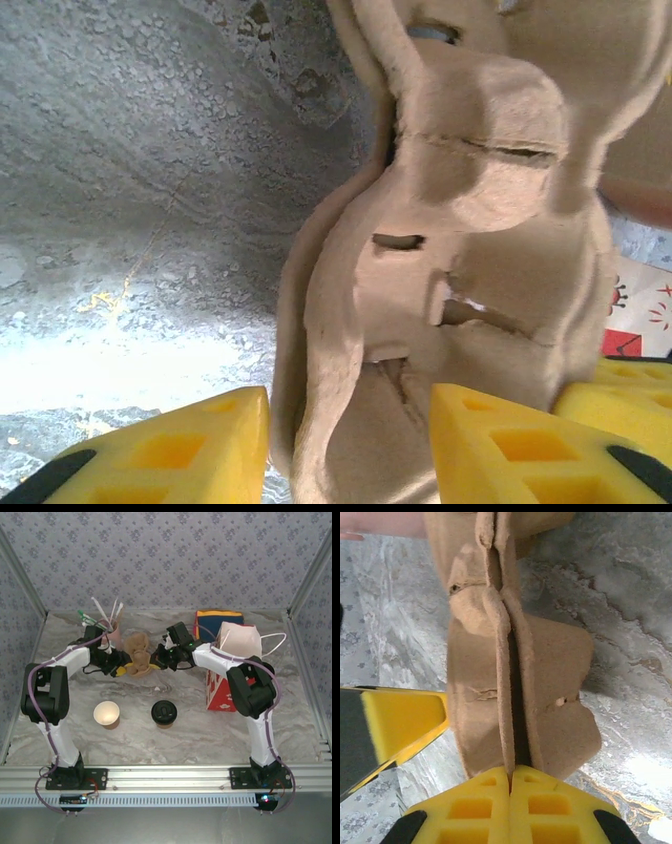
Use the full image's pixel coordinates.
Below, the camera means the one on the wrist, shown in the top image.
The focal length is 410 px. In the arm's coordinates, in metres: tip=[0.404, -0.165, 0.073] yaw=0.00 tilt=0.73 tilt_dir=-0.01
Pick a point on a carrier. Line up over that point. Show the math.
Carrier: pixel (462, 210)
Going straight down, the gripper lands at: (226, 303)
Gap right in the picture ≈ 0.032 m
Gap up in the picture ≈ 0.041 m
Picture right, in the arm's axes = (cos(yaw), sin(yaw)) = (cos(0.00), sin(0.00)) = (1.000, 0.000)
Picture up, in the arm's axes = (-sin(yaw), cos(yaw)) = (0.000, 1.000)
Move = gap right × picture right + gap up × picture up = 0.032 × (1.000, 0.000) + 0.041 × (0.000, 1.000) = (0.032, 0.041) m
Target = tip + move = (0.404, -0.165) + (0.032, 0.041) = (0.436, -0.124) m
Distance to move = √(0.032² + 0.041²) = 0.052 m
Lined up to begin with (within 0.02 m)? 0.052 ≥ 0.02, so no
